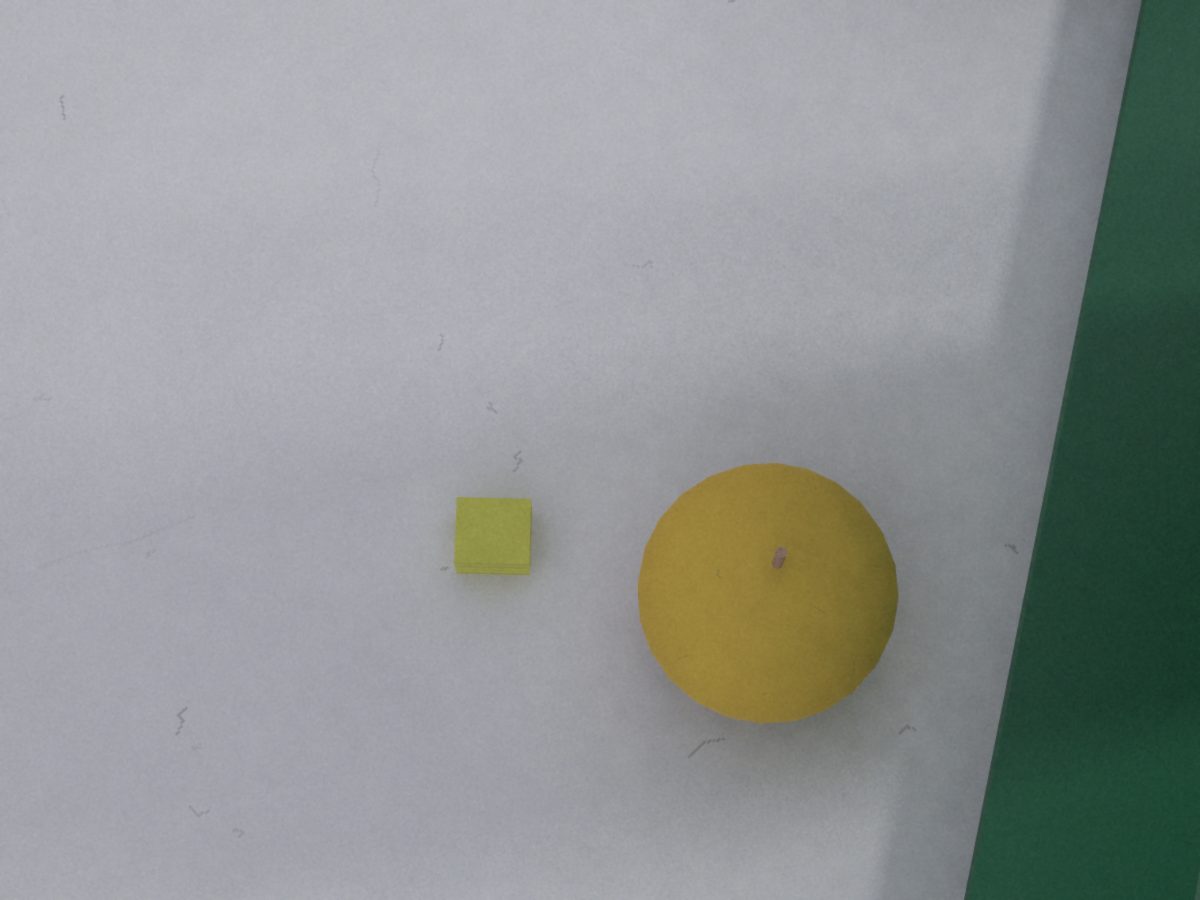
Measured point to point, the spot at pixel [702, 530] and the block near [493, 536] are 64 mm apart.
Relative to the camera, the spot at pixel [267, 166] is deeper than the spot at pixel [759, 527] by 85 mm.
The block near [493, 536] is at a depth of 560 mm.
